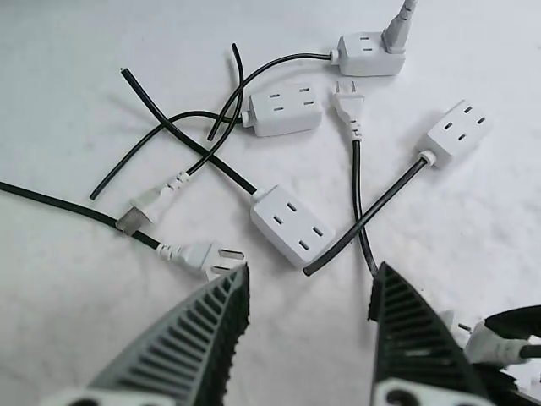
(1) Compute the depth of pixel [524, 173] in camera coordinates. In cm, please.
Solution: 23.3cm
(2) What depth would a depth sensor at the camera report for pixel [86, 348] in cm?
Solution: 19.6cm
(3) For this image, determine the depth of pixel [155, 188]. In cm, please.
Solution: 21.8cm
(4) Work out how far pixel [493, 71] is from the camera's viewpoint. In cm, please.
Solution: 25.6cm
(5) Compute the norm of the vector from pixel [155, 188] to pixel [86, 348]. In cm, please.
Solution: 9.0cm
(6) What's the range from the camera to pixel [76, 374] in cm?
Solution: 19.2cm
